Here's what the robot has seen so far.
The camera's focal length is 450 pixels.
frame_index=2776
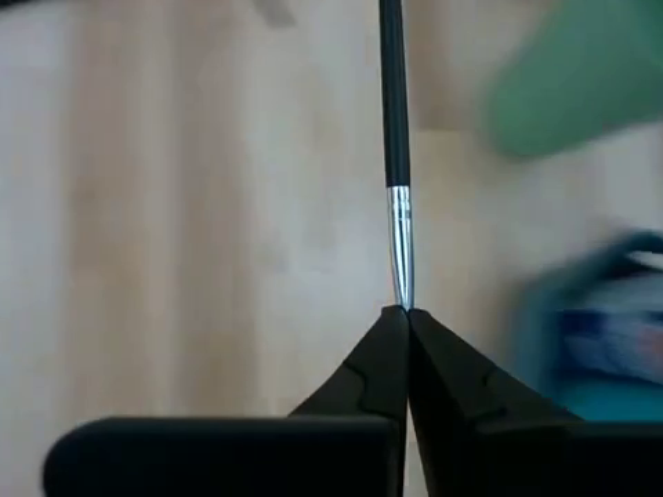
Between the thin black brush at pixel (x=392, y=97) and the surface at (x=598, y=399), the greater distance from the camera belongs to the surface at (x=598, y=399).
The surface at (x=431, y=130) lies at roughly 26.3 centimeters from the camera.
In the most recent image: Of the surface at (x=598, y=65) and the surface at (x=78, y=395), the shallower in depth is the surface at (x=598, y=65).
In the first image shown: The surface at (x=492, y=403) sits 6.1 centimeters from the camera.
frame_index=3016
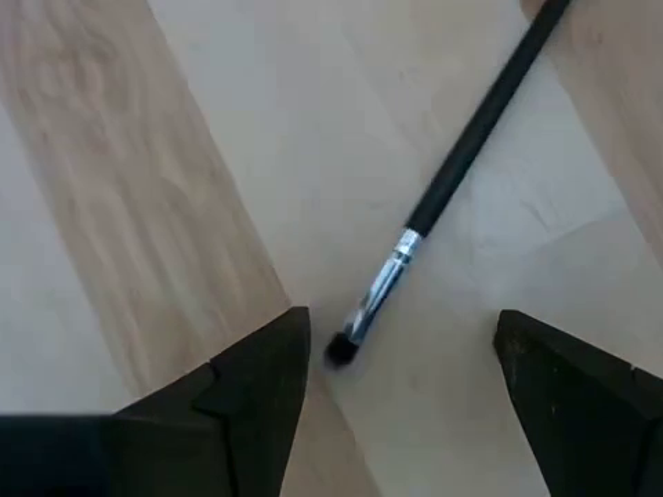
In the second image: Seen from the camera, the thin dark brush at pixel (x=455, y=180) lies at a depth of 11.2 centimeters.
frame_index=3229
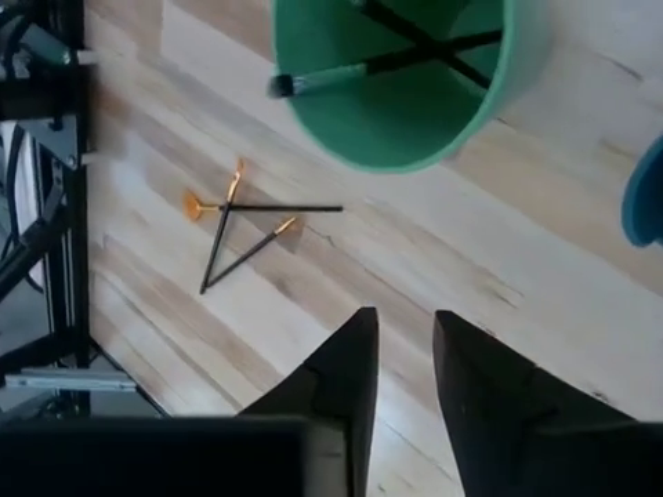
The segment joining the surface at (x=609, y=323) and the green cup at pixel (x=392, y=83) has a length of 18.0 centimeters.
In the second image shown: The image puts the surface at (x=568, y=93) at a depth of 11.1 centimeters.
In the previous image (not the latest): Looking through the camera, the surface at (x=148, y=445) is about 4.2 centimeters away.
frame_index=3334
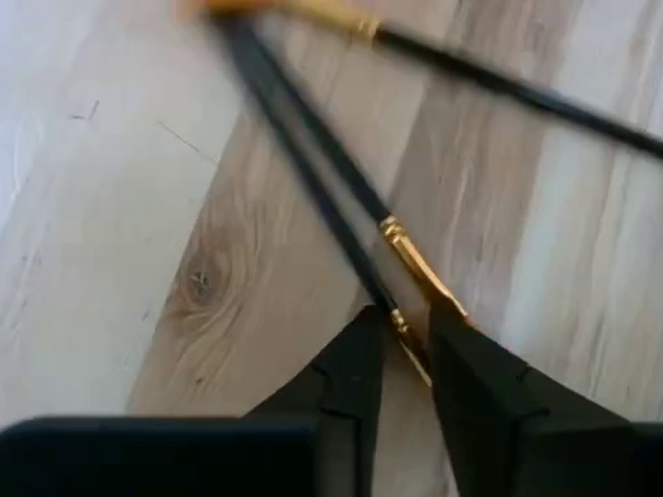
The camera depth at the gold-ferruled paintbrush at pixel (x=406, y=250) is 10.0 centimeters.
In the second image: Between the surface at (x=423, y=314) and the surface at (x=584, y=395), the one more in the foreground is the surface at (x=584, y=395).
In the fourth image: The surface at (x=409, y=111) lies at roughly 10.4 centimeters from the camera.
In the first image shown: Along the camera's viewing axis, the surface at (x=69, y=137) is 22.1 centimeters out.
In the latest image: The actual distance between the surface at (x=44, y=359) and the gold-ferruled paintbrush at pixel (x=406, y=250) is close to 8.5 centimeters.
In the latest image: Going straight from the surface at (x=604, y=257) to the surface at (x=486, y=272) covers 2.8 centimeters.
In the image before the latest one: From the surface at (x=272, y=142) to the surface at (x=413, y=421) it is 24.6 centimeters.
